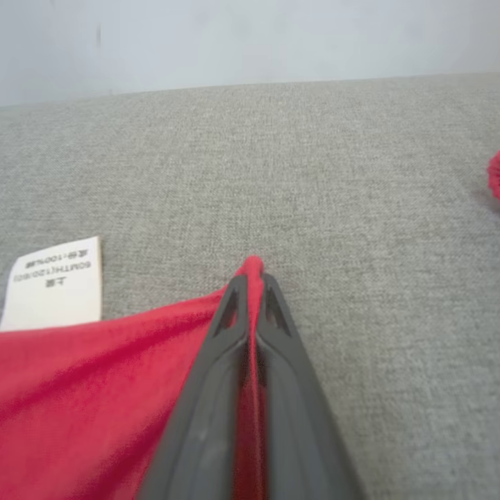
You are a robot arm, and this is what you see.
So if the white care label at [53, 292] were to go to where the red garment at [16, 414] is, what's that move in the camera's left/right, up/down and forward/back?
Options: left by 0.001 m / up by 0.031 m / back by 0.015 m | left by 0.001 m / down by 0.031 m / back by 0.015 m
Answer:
left by 0.001 m / down by 0.031 m / back by 0.015 m
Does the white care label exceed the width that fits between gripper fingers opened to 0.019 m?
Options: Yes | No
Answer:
Yes
